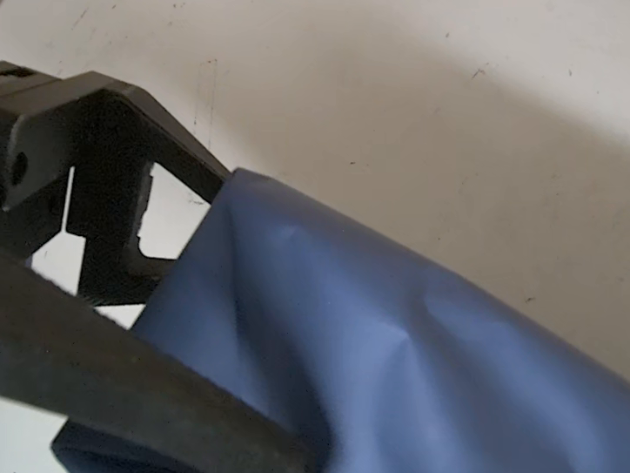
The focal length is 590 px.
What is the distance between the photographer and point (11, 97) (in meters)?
0.144

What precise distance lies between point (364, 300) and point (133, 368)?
0.141 ft

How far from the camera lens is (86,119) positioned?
169 millimetres

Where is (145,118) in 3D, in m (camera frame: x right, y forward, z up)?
(-0.049, 0.179, 0.032)

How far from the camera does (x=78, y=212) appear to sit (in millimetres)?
189

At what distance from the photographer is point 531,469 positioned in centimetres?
8.9

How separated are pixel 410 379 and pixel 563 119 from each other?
187 mm

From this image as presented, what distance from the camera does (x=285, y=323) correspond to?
12.1cm

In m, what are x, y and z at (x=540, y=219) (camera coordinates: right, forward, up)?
(0.096, 0.238, 0.006)

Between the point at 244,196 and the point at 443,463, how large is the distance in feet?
0.228

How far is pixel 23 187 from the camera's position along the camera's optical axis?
0.467ft

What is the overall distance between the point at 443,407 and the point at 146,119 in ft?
0.405

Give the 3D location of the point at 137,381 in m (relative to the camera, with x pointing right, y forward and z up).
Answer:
(-0.027, 0.093, -0.021)

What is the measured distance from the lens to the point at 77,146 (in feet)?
0.556

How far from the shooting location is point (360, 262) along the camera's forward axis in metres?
0.116

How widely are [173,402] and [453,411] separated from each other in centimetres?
4.6

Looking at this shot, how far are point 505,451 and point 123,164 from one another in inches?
5.42

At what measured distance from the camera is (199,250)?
0.453 ft
